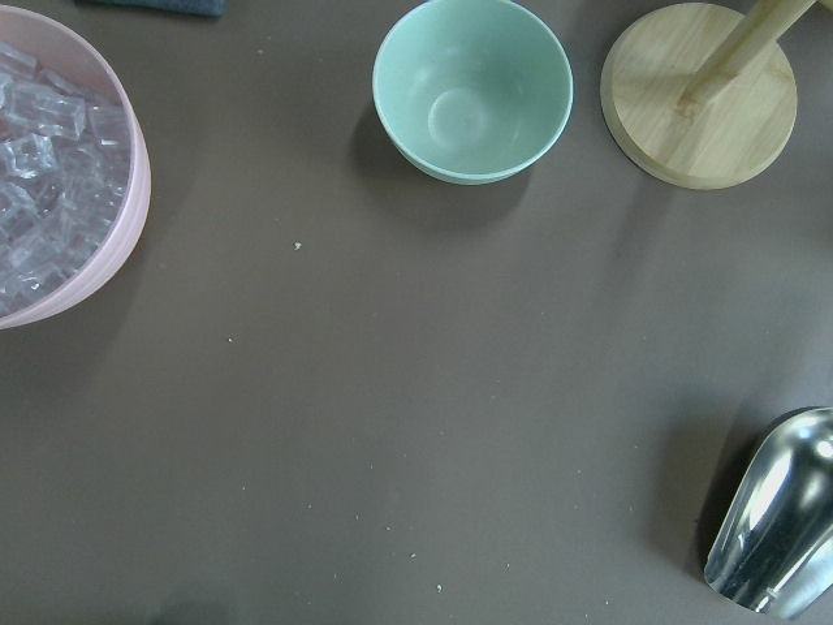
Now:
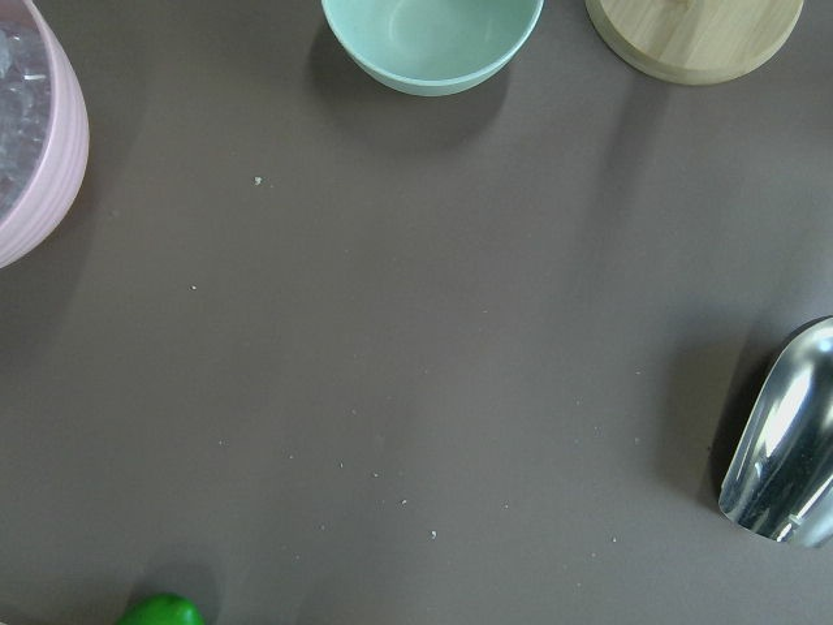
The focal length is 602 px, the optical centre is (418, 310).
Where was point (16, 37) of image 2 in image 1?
[94, 106]
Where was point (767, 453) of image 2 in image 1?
[750, 528]
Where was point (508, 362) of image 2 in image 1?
[517, 429]
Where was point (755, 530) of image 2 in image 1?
[736, 600]
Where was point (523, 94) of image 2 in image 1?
[543, 185]
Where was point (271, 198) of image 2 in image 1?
[308, 262]
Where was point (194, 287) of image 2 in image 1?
[230, 339]
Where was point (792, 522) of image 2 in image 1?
[769, 595]
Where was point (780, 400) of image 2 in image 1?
[763, 479]
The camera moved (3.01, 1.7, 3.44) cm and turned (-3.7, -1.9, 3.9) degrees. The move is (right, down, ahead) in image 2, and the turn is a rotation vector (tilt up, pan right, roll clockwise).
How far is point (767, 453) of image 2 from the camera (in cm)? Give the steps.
In image 1: (750, 528)
Lens distortion: small
Corrected for the turn = (750, 528) rotated by (3.7, 1.9, -3.9) degrees = (782, 465)
Parallax in x = 782 − 767 = 15 px
Pixels from centre = 782 − 418 = 364 px
Depth = (focal length × move right − pixels from centre × move ahead) / parallax = (602 × 3.01 − 364 × 3.44) / 15 = (1812.02 − 1252.16) / 15 = 559.86 / 15 = 37.3 cm
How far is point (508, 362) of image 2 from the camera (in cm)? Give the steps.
In image 1: (517, 429)
Lens distortion: small
Corrected for the turn = (517, 429) rotated by (3.7, 1.9, -3.9) degrees = (543, 382)
Parallax in x = 543 − 508 = 35 px
Pixels from centre = 543 − 418 = 125 px
Depth = (focal length × move right − pixels from centre × move ahead) / parallax = (602 × 3.01 − 125 × 3.44) / 35 = (1812.02 − 430) / 35 = 1382.02 / 35 = 39.5 cm
